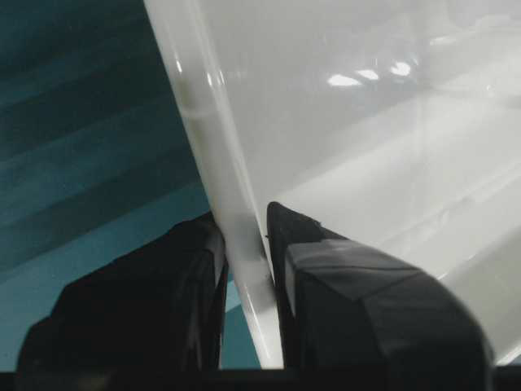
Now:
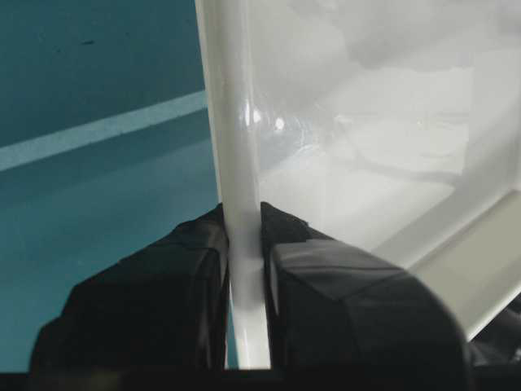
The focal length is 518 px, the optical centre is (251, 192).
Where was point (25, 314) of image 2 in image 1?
out of view
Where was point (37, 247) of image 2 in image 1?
out of view
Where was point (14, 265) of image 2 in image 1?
out of view
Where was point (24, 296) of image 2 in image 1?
out of view
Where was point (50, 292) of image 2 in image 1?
out of view
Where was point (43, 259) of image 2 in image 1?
out of view
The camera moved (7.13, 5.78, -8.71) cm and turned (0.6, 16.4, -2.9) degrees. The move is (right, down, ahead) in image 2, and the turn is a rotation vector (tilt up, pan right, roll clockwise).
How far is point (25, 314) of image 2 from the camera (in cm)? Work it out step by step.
Same point in image 1: out of view, so can't triangulate
Estimated depth ≈ 27.9 cm
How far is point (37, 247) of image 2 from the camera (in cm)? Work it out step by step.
Same point in image 1: out of view, so can't triangulate
Estimated depth ≈ 27.0 cm
